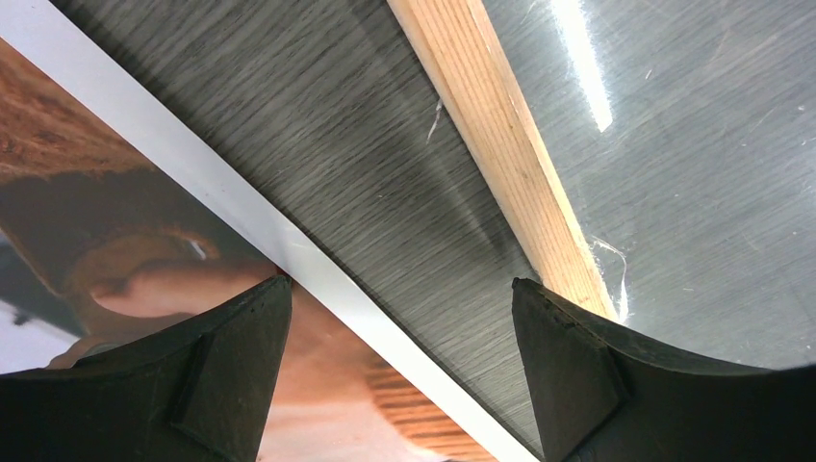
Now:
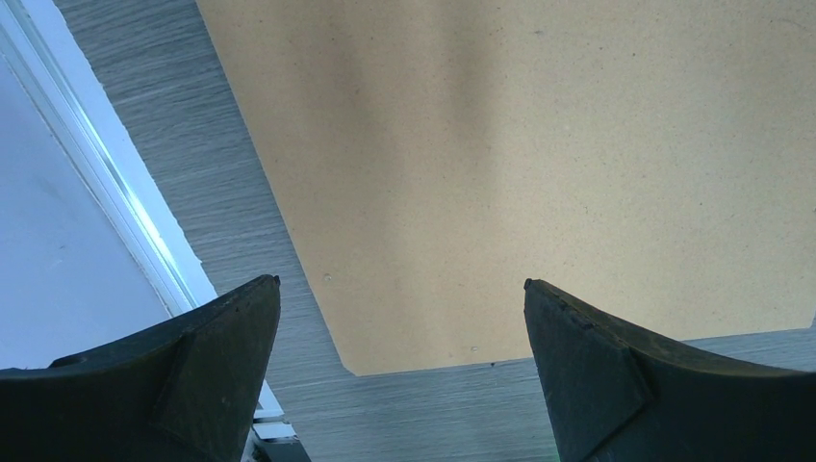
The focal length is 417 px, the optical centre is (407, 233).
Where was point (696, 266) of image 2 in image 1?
out of view
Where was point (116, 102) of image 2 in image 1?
out of view
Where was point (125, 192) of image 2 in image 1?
out of view
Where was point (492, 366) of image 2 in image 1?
out of view
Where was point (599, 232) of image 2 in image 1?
out of view
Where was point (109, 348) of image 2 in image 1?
on the gripper
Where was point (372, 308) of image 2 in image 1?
out of view
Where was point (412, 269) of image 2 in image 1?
out of view
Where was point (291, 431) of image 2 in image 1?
out of view
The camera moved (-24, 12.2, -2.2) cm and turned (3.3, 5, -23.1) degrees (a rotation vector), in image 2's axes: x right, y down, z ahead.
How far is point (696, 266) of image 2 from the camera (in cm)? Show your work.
Same point in image 1: out of view, so can't triangulate
Estimated depth ≈ 24.4 cm
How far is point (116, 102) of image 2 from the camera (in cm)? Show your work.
Same point in image 1: out of view, so can't triangulate
Estimated depth ≈ 22.0 cm
